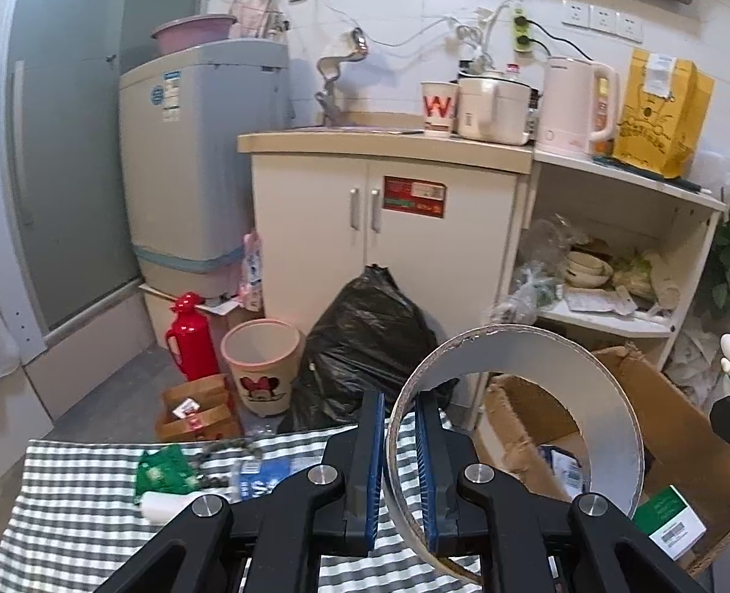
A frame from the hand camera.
(1) What depth would a depth sensor at the camera report for the spot at pixel 646,320? I need it in metres.
Solution: 0.744
(2) Would the spot at pixel 344,523 be more than 0.14 meters from the camera in this shot?
Solution: no
(3) Which is the closer of the two, the spot at pixel 365,539 or the spot at pixel 331,20?
Solution: spot at pixel 365,539
(4) what depth is the spot at pixel 280,218 at
I need it in metres.
Solution: 0.983
(5) Tell me how far it is between the spot at pixel 331,20 and the spot at pixel 118,235. I need it in metres.
Solution: 1.069
